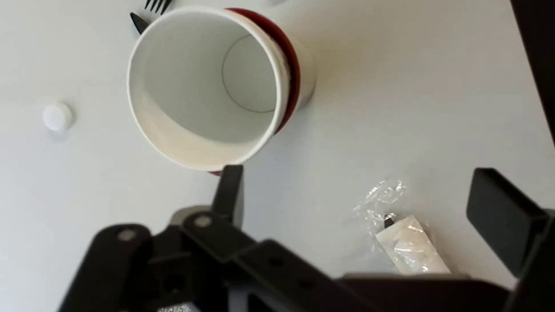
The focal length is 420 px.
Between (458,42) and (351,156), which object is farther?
(351,156)

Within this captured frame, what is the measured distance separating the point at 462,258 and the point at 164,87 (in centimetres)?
27.5

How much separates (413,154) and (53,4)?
1.191ft

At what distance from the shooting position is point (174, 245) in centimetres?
11.4

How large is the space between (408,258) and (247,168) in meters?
0.16

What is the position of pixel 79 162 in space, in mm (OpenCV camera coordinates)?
(-203, 7, 433)

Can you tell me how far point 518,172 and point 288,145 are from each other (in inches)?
7.26

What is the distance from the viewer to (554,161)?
32.1 cm

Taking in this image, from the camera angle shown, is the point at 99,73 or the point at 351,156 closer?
the point at 351,156

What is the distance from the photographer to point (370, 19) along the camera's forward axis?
0.33m

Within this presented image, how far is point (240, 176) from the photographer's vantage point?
0.15 metres

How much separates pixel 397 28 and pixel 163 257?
28.1cm

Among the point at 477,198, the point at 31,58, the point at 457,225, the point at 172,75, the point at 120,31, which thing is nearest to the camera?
the point at 477,198

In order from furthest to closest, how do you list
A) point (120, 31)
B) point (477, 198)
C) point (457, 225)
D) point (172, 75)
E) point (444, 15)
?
point (120, 31), point (457, 225), point (444, 15), point (172, 75), point (477, 198)

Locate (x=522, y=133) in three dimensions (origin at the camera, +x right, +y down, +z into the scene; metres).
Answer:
(0.188, -0.018, 0.322)

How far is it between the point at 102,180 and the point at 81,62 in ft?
0.39

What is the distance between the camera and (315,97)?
35.6cm

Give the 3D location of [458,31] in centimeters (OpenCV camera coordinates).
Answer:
(13.9, -9.6, 31.8)

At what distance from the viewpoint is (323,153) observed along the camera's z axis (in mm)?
365

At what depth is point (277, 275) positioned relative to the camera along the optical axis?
0.290 ft

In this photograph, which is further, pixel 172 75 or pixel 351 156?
pixel 351 156

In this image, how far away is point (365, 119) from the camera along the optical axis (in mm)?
350

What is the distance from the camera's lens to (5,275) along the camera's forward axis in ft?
1.63
